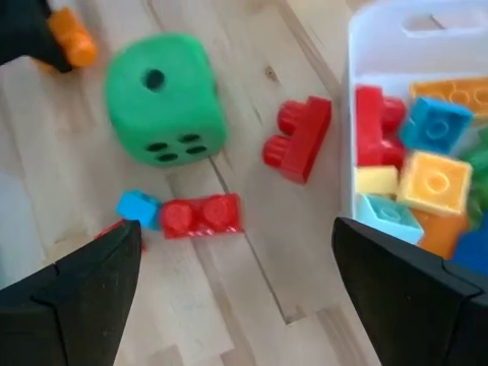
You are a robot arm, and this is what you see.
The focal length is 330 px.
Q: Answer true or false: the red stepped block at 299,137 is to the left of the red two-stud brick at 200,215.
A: False
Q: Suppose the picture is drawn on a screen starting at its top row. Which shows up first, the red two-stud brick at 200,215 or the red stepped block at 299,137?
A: The red stepped block
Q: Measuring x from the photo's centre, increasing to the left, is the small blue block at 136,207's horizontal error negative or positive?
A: Positive
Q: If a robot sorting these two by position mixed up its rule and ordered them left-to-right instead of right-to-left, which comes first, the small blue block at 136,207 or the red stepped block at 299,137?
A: The small blue block
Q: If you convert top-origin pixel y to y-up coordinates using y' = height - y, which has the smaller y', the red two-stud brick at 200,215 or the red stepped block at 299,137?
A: The red two-stud brick
